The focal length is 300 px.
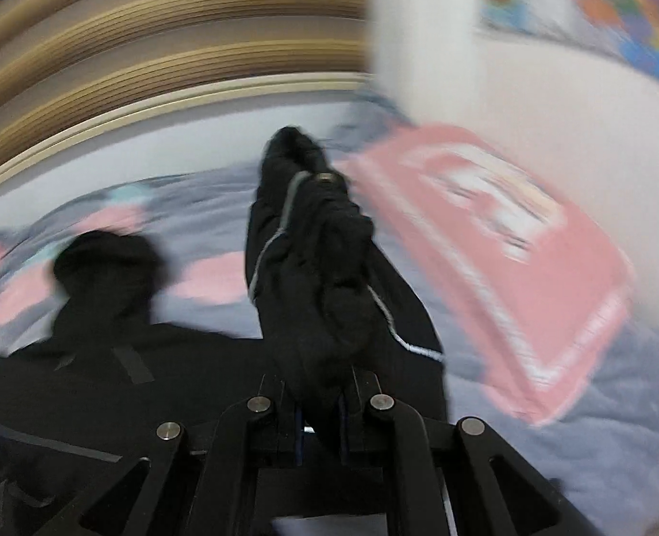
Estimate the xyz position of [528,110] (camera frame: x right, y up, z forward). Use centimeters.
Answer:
(50.9, 39.9, 54.5)

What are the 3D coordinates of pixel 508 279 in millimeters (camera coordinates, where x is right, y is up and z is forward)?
(270, -16, 386)

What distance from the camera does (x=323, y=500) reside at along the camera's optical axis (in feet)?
0.760

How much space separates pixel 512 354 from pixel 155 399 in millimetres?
484

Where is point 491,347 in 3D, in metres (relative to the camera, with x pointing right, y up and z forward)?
(0.234, -0.113, 0.368)

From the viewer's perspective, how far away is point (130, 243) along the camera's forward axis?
0.443 meters

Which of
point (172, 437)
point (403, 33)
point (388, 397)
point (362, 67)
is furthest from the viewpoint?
point (362, 67)

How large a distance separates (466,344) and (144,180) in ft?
3.054

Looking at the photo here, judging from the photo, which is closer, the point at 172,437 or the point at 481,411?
the point at 172,437

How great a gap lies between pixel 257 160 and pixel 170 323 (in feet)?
1.946

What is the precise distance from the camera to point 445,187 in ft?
1.711

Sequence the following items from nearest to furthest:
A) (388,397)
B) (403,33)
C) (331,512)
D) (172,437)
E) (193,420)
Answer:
1. (172,437)
2. (388,397)
3. (331,512)
4. (193,420)
5. (403,33)

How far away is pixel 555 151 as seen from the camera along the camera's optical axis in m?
0.516

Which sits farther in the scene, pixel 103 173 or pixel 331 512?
pixel 103 173

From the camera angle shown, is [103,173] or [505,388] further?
[103,173]

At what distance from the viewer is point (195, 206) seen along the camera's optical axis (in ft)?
2.246

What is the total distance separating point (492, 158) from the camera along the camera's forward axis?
21.52 inches

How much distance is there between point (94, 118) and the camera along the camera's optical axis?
55.3cm

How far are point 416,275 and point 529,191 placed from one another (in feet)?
0.933

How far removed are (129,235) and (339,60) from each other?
29.74 inches

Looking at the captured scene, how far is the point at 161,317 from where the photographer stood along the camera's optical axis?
1.404 ft

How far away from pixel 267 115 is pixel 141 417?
0.832 meters

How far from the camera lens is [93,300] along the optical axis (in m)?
0.403
